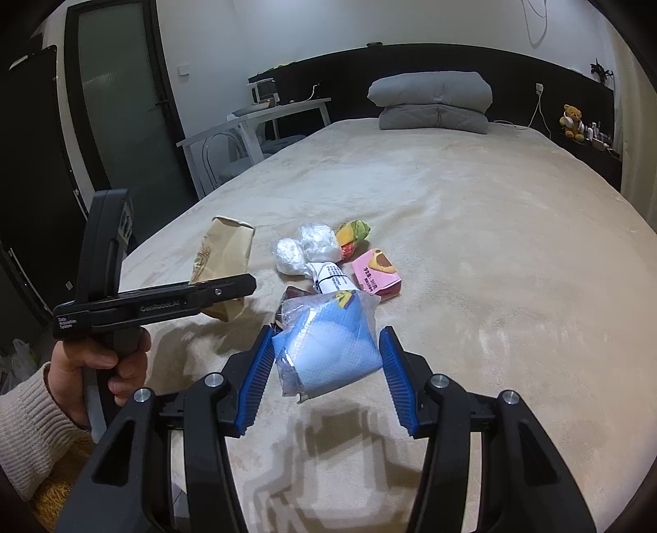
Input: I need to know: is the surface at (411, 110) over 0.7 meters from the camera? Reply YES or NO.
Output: YES
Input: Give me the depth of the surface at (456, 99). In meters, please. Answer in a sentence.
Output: Relative to the camera, the surface at (456, 99) sits at a depth of 0.94 meters.
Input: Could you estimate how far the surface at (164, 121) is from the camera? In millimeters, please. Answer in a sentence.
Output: The surface at (164, 121) appears at a camera distance of 1130 millimeters.
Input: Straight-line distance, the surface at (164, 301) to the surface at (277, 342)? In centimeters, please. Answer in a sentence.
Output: The 3D distance between the surface at (164, 301) and the surface at (277, 342) comes to 9 centimeters.
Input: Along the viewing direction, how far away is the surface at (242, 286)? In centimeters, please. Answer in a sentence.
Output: The surface at (242, 286) sits 20 centimeters from the camera.
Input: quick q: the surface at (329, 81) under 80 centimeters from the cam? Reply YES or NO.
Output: NO
